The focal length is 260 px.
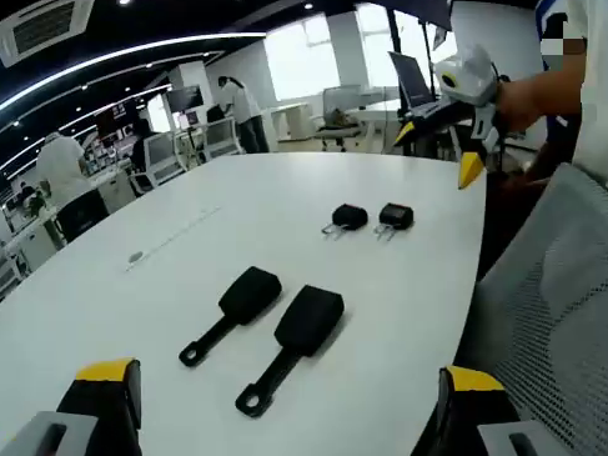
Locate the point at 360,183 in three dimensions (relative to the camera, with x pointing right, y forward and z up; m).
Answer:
(0.132, 0.605, 0.105)

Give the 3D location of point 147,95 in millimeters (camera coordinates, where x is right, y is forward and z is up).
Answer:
(-3662, 4957, 3240)

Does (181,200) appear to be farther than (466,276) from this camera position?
Yes

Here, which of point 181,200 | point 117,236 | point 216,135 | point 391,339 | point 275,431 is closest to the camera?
point 275,431

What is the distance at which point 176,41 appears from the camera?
3.60m

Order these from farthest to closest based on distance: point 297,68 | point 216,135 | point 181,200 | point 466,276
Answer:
point 297,68, point 216,135, point 181,200, point 466,276

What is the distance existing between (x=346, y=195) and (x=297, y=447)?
0.47 meters

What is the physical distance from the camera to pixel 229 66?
5.10 m

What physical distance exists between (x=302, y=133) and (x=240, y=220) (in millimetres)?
3946

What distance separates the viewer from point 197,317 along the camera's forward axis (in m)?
0.31

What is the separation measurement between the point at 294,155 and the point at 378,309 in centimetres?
71.9

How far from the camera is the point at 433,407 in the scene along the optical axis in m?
0.17

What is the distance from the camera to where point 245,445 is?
0.540 ft

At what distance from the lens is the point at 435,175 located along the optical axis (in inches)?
23.31

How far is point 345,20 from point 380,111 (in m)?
3.01

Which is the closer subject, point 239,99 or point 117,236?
point 117,236

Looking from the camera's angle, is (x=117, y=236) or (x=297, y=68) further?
(x=297, y=68)

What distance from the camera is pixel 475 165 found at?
10.61 inches

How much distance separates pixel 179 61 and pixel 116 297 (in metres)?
6.30

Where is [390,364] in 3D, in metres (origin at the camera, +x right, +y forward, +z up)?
(0.084, 0.219, -0.128)

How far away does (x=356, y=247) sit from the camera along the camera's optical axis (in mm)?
390

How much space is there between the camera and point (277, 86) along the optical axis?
4767mm

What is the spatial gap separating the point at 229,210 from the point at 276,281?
31.3 centimetres
